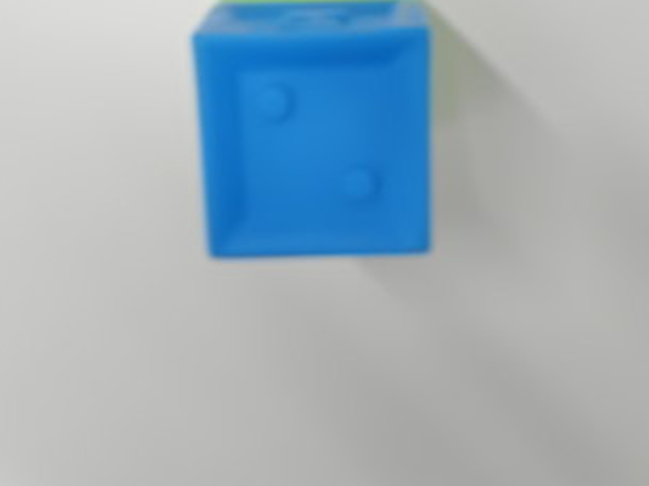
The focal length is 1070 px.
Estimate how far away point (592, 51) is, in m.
0.345
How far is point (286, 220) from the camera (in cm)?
24.8
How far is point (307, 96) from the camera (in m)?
0.241
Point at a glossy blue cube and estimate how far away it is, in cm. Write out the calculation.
Position in the image: (311, 68)
Edges: (202, 121), (429, 118)
Apparent size = √((429 - 202)² + (121 - 118)²) = 227 px
Real size ≈ 5.1 cm
Distance from the camera = focal length × real size / apparent size = 1070 × 5.1 / 227 = 24.0 cm
